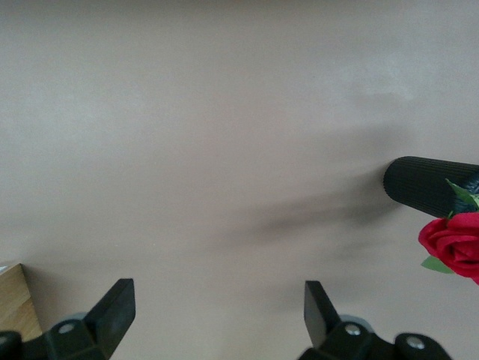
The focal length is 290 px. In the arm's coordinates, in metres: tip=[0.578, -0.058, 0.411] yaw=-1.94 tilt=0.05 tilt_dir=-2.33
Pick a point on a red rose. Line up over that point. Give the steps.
Red rose: at (451, 240)
Spot straight below the gripper: (224, 183)
Gap right in the image ~ 0.197 m
Gap up in the image ~ -0.005 m
Image right, in the arm's axes = (cos(yaw), sin(yaw)) = (cos(-1.94), sin(-1.94)) = (-0.361, -0.933)
Image up, in the arm's axes = (-sin(yaw), cos(yaw)) = (0.933, -0.361)
Move = gap right * image right + gap up * image up = 0.197 * (-0.361, -0.933) + (-0.005) * (0.933, -0.361) = (-0.076, -0.182) m
Goal = tip + move = (0.578, -0.058) + (-0.076, -0.182) = (0.502, -0.240) m
Length of the move = sqrt((-0.076)**2 + (-0.182)**2) = 0.197 m
Lined up already (within 0.02 m)? 0.197 >= 0.02, so no
